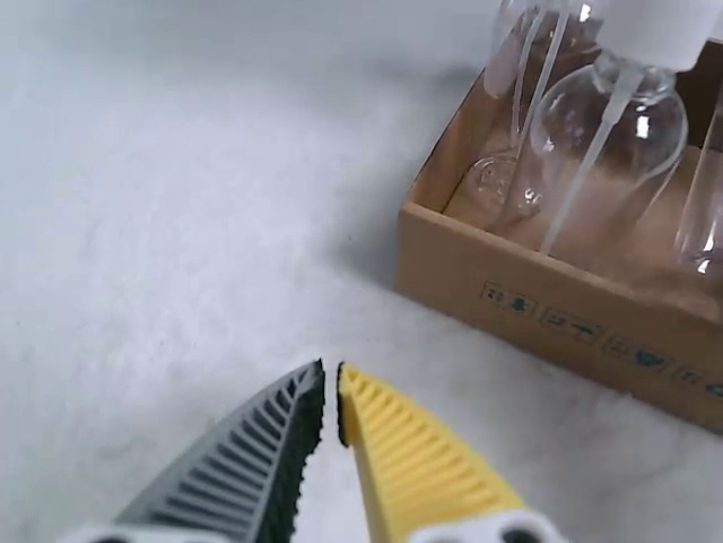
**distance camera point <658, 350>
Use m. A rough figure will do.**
~0.20 m

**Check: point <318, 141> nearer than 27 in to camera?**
Yes

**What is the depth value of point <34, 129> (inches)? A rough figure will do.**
~13 in

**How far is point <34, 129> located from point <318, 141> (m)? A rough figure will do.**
~0.19 m

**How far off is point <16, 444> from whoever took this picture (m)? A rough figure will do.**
~0.22 m

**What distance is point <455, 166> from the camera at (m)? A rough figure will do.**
~0.26 m

